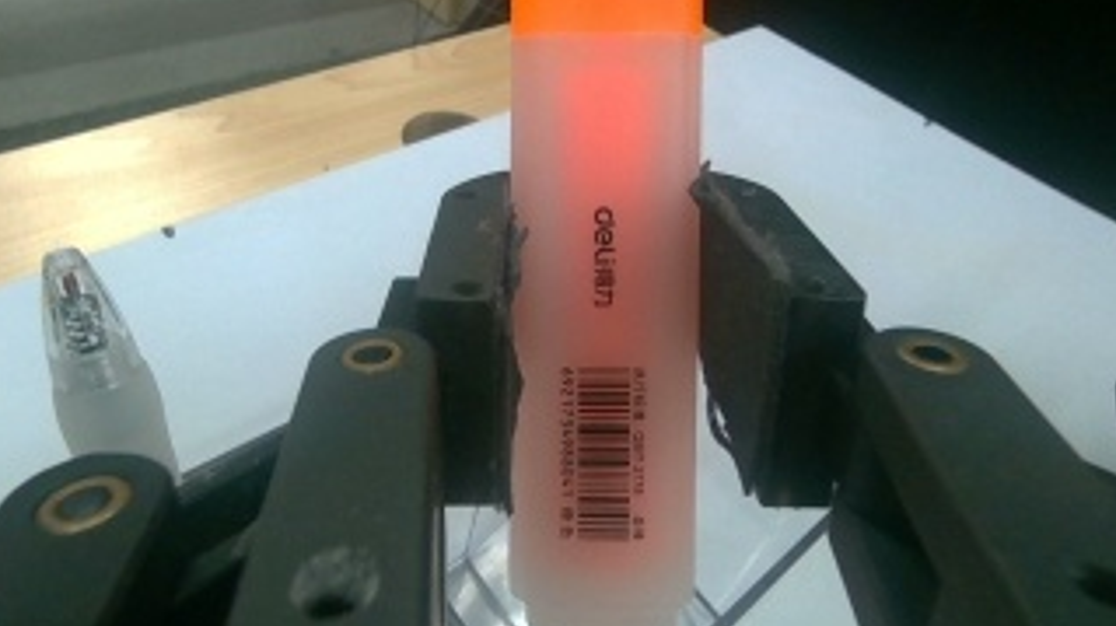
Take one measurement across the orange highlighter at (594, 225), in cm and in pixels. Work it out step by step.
Physical size: about 2.2 cm
Endpoints: (523, 225), (694, 225)
Apparent size = 694 - 523 = 171 px
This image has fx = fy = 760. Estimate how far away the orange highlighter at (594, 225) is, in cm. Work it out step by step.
Depth = focal length * physical size / apparent size = 760 * 2.2 / 171 = 9.8 cm
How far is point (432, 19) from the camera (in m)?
1.914
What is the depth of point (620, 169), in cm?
9.3
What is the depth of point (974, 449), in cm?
5.9
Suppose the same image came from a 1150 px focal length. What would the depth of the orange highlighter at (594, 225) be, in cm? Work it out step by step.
Depth = focal length * physical size / apparent size = 1150 * 2.2 / 171 = 14.8 cm
